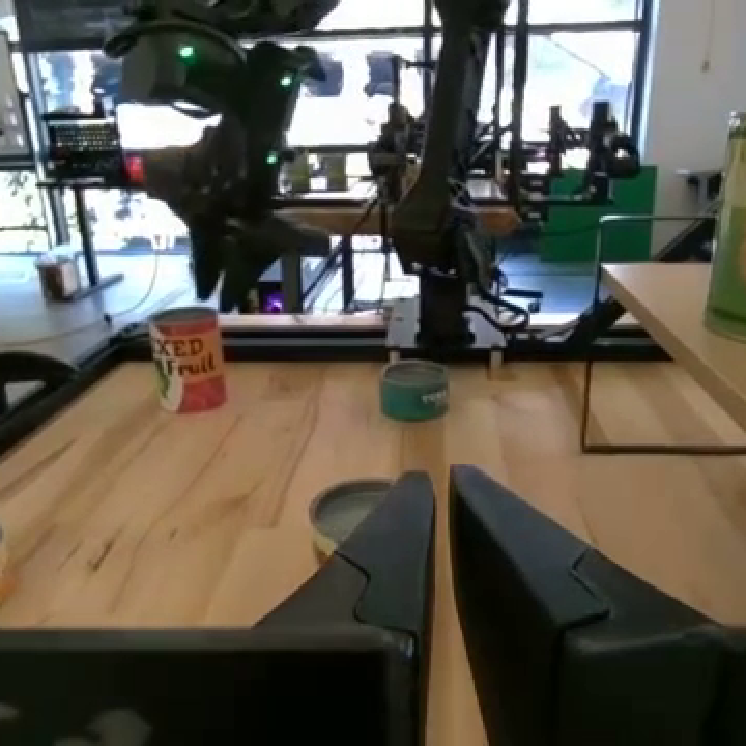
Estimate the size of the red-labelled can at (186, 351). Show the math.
Real size: about 9.6 cm
Opposite edges: (182, 307), (193, 410)
Apparent size = sqrt((193 - 182)^2 + (410 - 307)^2) = 104 px
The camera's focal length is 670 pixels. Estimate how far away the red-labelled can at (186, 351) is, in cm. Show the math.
Distance from the camera = focal length * real size / apparent size = 670 * 9.6 / 104 = 61.8 cm
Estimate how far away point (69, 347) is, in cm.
334.2
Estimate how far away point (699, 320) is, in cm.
34.4
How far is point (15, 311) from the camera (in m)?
3.99
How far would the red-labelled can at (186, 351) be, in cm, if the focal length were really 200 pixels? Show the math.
Distance from the camera = focal length * real size / apparent size = 200 * 9.6 / 104 = 18.5 cm
